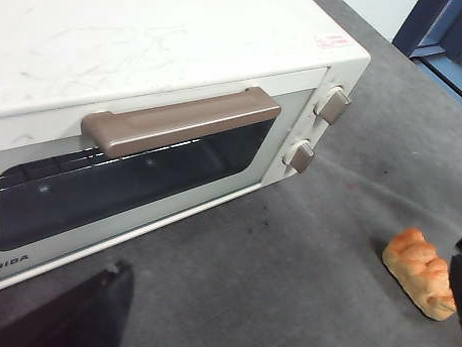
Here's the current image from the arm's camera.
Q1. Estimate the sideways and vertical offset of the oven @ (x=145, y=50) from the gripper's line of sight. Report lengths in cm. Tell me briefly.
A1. The move is 9.4 centimetres left and 3.4 centimetres up.

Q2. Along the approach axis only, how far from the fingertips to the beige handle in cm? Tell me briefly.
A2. Approx. 16.4 centimetres.

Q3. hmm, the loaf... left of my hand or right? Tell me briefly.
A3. Going by the photo, right.

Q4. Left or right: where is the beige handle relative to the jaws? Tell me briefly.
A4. Left, judging by the image.

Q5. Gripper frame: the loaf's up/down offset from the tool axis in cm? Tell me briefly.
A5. Estimate: 22.3 centimetres down.

